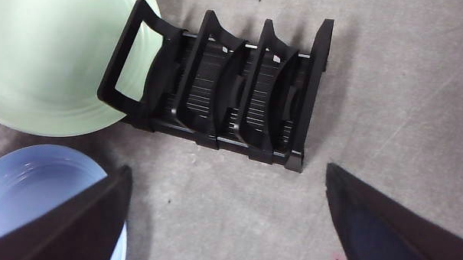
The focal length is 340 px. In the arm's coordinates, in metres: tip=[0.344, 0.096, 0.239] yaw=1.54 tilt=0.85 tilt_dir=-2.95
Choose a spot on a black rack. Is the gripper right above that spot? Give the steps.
Black rack: at (221, 92)
Spot straight below the gripper: (285, 227)
Error right in the picture ≈ -0.051 m
Error up in the picture ≈ 0.120 m
Picture right, in the arm's axes = (cos(yaw), sin(yaw)) = (cos(1.54), sin(1.54)) = (0.031, 1.000)
Picture up, in the arm's axes = (-sin(yaw), cos(yaw)) = (-1.000, 0.031)
Move = error right * picture right + error up * picture up = -0.051 * (0.031, 1.000) + 0.120 * (-1.000, 0.031) = (-0.122, -0.047) m
Target = tip + move = (0.344, 0.096) + (-0.122, -0.047) = (0.222, 0.049) m
Length of the move = sqrt((-0.122)^2 + (-0.047)^2) = 0.131 m
Lined up (within 0.02 m)? 0.131 >= 0.02, so no
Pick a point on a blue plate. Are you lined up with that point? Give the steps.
Blue plate: at (34, 178)
Spot straight below the gripper: (285, 227)
Error right in the picture ≈ -0.259 m
Error up in the picture ≈ 0.050 m
Picture right, in the arm's axes = (cos(yaw), sin(yaw)) = (cos(1.54), sin(1.54)) = (0.031, 1.000)
Picture up, in the arm's axes = (-sin(yaw), cos(yaw)) = (-1.000, 0.031)
Move = error right * picture right + error up * picture up = -0.259 * (0.031, 1.000) + 0.050 * (-1.000, 0.031) = (-0.058, -0.257) m
Target = tip + move = (0.344, 0.096) + (-0.058, -0.257) = (0.286, -0.161) m
Length of the move = sqrt((-0.058)^2 + (-0.257)^2) = 0.263 m
Lined up (within 0.02 m)? 0.263 >= 0.02, so no
